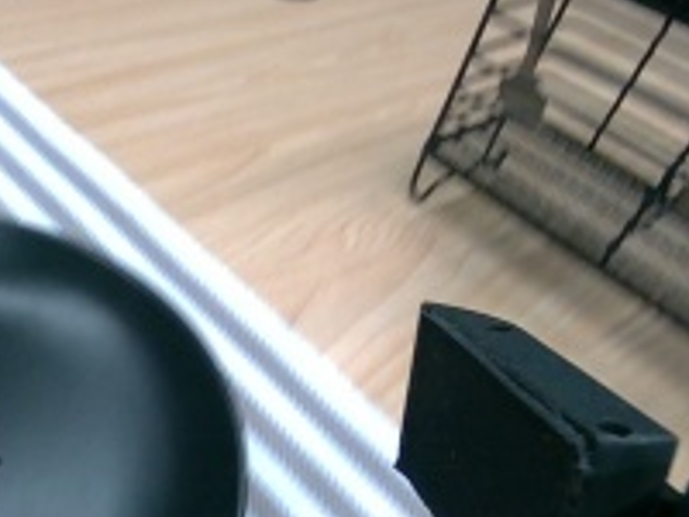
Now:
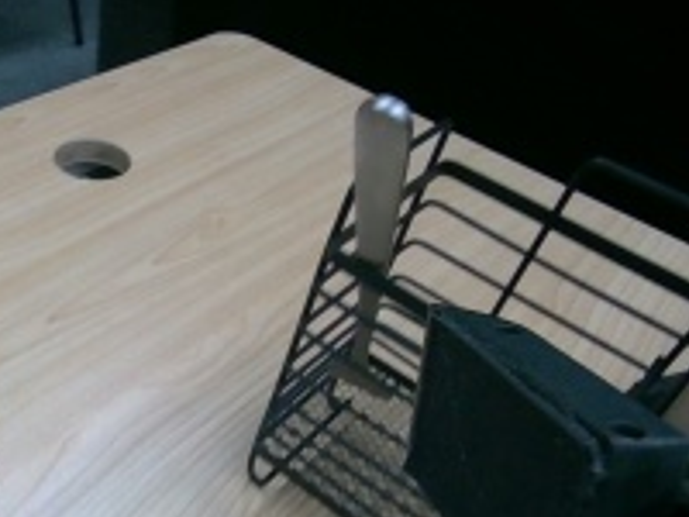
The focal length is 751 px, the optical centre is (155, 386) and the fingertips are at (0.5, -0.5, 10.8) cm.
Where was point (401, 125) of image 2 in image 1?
out of view
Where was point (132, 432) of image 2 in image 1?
[314, 154]
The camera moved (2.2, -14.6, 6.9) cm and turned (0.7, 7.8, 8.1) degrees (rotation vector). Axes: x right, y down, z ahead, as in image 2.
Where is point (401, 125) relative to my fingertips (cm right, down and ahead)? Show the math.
Match in image 1: out of view, so can't triangulate
Estimated depth ≈ 16.2 cm
Right of the camera = (x − centre x) × depth ÷ focal length = (401 − 155) × 16.2 ÷ 751 = 5.3 cm
Down from the camera = (y − centre y) × depth ÷ focal length = (125 − 386) × 16.2 ÷ 751 = -5.6 cm
Offset = (right, down, depth) − fingertips = (5.3, -5.6, 16.2) − (0.5, -0.5, 10.8) = (4.8, -5.1, 5.4) cm
If I closed now, would that point be between the fingertips? no
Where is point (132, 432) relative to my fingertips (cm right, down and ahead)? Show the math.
Match in image 1: (314, 154)
Lens distortion: small
With the camera's turn undone = (314, 154) rotated by (-0.7, -7.8, -8.1) degrees = (177, 155)
Disparity in y = 155 − 432 = -277 px
Pixels from centre = 155 − 386 = -231 px
Depth = (focal length × move down − pixels from centre × move ahead) ÷ disparity = (751 × (-14.6) − (-231) × 6.9) ÷ (-277) = (-10964.6 − (-1593.9)) ÷ (-277) = -9370.7 ÷ (-277) = 33.8 cm
Right of the camera = (x − centre x) × depth ÷ focal length = (132 − 155) × 33.8 ÷ 751 = -1.0 cm
Down from the camera = (y − centre y) × depth ÷ focal length = (432 − 386) × 33.8 ÷ 751 = 2.1 cm
Offset = (right, down, depth) − fingertips = (-1.0, 2.1, 33.8) − (0.5, -0.5, 10.8) = (-1.5, 2.6, 23.0) cm
If I closed now, would that point be between the fingertips? no
